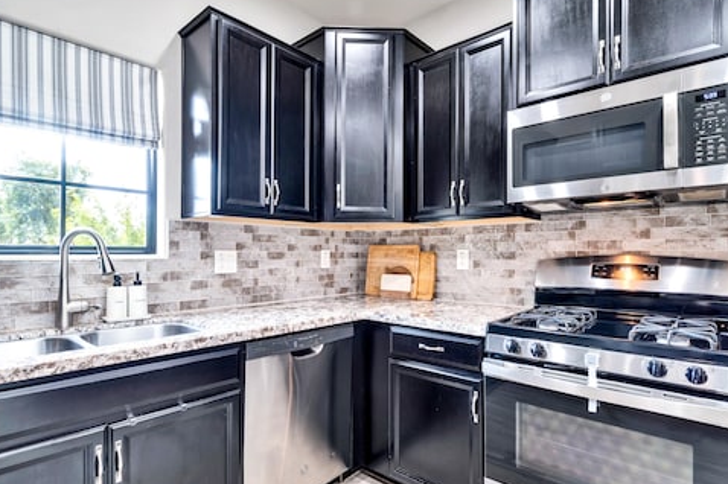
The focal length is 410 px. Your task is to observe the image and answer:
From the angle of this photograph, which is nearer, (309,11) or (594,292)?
(594,292)

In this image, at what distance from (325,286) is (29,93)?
1.82 metres

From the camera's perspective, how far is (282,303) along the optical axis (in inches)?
99.5

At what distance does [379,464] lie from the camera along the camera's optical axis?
2.14 meters

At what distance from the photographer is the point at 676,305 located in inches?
70.6

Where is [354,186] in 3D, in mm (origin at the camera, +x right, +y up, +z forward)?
(-55, 320, 2398)

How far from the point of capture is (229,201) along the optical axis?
1963 mm

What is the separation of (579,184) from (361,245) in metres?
1.68

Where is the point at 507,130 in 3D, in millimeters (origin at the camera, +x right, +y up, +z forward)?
(680, 524, 1935)

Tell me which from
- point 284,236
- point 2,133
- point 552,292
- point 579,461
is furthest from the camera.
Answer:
point 284,236

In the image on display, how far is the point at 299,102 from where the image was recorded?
231 centimetres

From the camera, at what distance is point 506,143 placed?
201cm

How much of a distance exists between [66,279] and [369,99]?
1744mm

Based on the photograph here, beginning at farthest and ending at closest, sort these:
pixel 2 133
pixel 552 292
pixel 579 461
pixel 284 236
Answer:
pixel 284 236, pixel 552 292, pixel 2 133, pixel 579 461

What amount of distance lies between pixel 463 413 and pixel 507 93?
1545 millimetres

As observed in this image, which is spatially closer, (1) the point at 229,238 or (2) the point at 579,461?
(2) the point at 579,461

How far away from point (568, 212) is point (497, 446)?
3.99 feet

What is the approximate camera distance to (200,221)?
2166mm

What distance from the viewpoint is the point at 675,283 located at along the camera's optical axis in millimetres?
1798

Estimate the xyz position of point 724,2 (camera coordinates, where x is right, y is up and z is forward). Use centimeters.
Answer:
(127, 84, 144)

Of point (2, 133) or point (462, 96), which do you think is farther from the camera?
point (462, 96)

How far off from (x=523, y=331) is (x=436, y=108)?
1.35m

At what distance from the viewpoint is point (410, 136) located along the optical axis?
2.44 m
